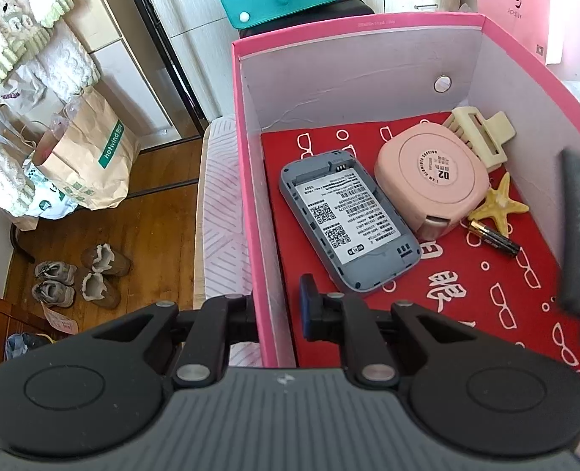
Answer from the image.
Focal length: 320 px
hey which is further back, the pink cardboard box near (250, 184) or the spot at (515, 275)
The spot at (515, 275) is deeper.
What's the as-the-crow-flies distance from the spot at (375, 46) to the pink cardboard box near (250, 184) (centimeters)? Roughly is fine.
roughly 16 cm
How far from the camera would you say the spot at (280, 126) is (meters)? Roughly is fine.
0.25 m or so.
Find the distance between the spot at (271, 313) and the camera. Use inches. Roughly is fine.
4 in or so.
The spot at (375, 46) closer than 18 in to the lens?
yes
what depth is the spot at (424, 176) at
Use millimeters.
It's 189 mm away.
